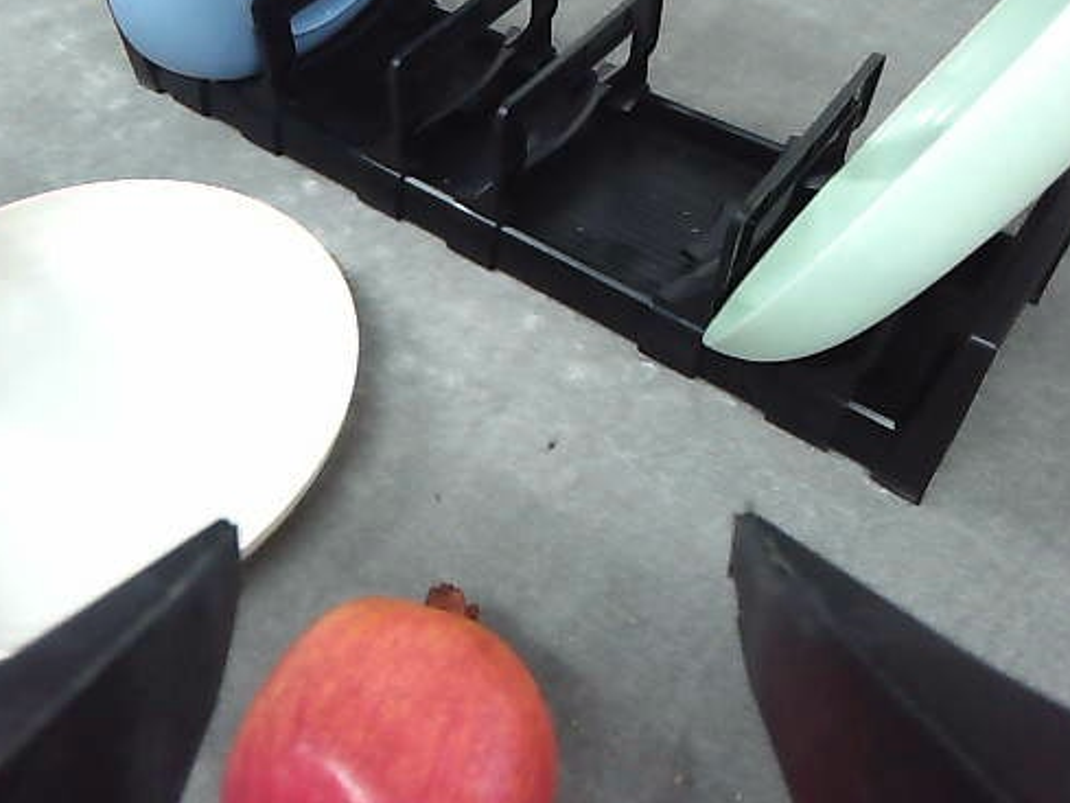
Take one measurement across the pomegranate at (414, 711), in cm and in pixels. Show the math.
Actual size: about 7.0 cm
Edge pixels: (248, 711), (548, 711)
Size in pixels = 548 - 248 = 300 px
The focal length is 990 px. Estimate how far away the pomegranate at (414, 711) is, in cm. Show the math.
Distance from the camera = focal length * actual size / size in pixels = 990 * 7.0 / 300 = 23.1 cm
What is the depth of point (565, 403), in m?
0.352
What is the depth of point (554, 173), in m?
0.416
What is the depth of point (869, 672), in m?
0.088
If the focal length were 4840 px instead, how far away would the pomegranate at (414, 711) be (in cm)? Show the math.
Distance from the camera = focal length * actual size / size in pixels = 4840 * 7.0 / 300 = 112.9 cm
